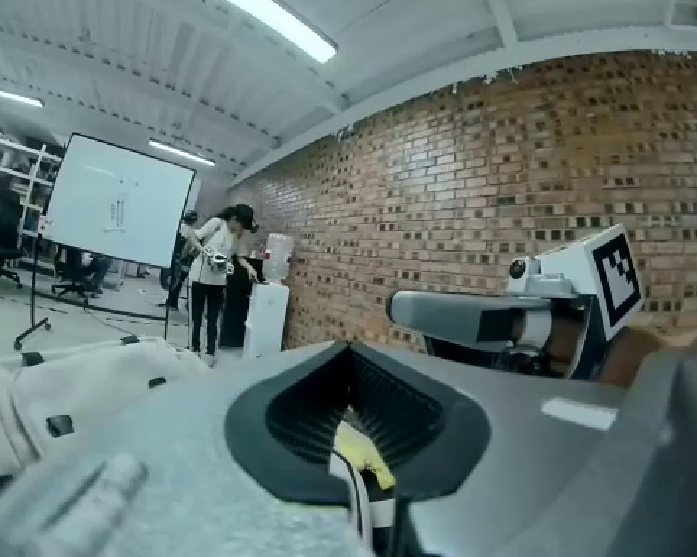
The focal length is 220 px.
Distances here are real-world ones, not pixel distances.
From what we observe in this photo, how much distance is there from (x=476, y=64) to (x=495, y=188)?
3.225 ft

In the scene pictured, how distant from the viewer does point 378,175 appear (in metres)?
1.502

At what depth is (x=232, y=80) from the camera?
1.624m

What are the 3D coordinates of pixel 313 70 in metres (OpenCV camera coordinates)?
(-0.341, -1.979, 1.489)

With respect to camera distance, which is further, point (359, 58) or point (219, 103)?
point (219, 103)

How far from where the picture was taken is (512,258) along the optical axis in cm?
91.7

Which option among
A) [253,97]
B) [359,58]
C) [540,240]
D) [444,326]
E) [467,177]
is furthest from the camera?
[253,97]

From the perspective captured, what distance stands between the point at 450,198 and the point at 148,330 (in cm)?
317.0

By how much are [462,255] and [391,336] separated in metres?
0.652

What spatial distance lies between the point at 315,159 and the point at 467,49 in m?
1.765

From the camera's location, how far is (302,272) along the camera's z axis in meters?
2.044

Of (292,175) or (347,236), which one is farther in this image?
(292,175)

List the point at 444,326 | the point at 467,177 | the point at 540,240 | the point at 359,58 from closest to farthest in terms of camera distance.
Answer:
the point at 444,326, the point at 540,240, the point at 467,177, the point at 359,58

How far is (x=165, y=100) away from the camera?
166.3 cm

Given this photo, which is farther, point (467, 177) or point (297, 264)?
point (297, 264)

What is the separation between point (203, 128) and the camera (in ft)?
8.618

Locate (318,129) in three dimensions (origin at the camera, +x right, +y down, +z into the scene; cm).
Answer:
(-34.0, -169.2, 210.3)

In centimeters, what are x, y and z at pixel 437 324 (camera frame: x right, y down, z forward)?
(5.2, 2.8, 12.5)

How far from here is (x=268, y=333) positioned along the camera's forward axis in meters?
1.919

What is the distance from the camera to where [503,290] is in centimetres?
94.4

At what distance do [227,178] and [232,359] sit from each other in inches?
158.13

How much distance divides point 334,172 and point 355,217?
0.569m

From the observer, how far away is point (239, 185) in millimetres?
3837
